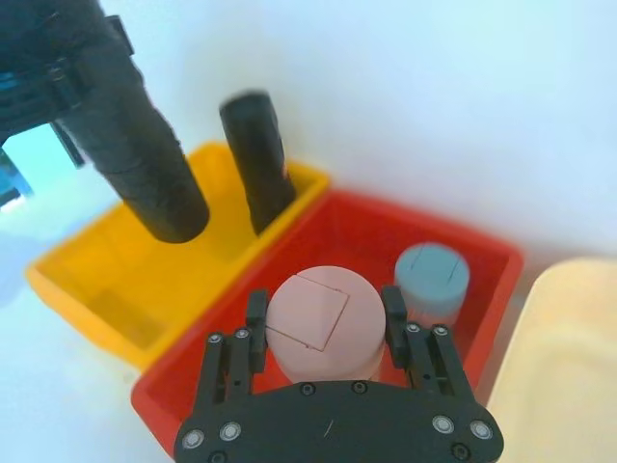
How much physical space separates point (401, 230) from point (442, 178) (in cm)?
5.5

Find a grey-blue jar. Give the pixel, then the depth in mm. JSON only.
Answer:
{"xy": [432, 274], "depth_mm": 259}

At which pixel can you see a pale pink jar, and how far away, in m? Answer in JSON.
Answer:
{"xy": [322, 323], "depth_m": 0.142}

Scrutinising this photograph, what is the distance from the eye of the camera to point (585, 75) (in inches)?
8.36

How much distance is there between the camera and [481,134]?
27.2cm

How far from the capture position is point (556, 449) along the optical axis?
0.253 metres

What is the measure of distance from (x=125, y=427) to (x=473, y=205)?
0.334m

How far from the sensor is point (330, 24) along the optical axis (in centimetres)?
28.6

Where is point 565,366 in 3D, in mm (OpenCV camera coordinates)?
(195, 103, 286)

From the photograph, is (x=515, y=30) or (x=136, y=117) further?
(x=515, y=30)

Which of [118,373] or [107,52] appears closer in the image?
[107,52]

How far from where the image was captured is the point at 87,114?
6.62 inches

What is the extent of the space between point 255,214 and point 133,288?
0.152m

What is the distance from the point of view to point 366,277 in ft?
1.202

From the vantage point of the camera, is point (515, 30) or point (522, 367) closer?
point (515, 30)

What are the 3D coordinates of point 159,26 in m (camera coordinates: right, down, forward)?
(-0.155, -0.211, 0.387)

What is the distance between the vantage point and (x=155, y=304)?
0.374 meters

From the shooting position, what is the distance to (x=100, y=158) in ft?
0.618

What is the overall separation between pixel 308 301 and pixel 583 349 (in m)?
0.265
